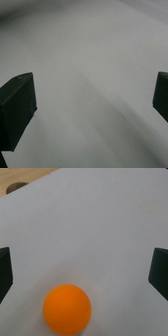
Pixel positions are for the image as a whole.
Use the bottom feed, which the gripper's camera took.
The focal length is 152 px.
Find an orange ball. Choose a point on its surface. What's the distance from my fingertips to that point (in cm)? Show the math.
Where the fingertips would meet: pixel (78, 260), depth ≈ 11.2 cm
Orange ball: pixel (66, 308), depth ≈ 11.4 cm
Ahead = object depth - fingertip depth = 11.4 - 11.2 = 0.2 cm
Right of the fingertips ≈ -0.8 cm
Down from the fingertips ≈ 3.6 cm
Total distance = √(ahead² + right² + down²) = √(0.2² + (-0.8)² + 3.6²) = 3.7 cm
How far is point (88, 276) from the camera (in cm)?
16.6
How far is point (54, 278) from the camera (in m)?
0.161
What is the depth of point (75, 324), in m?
0.116
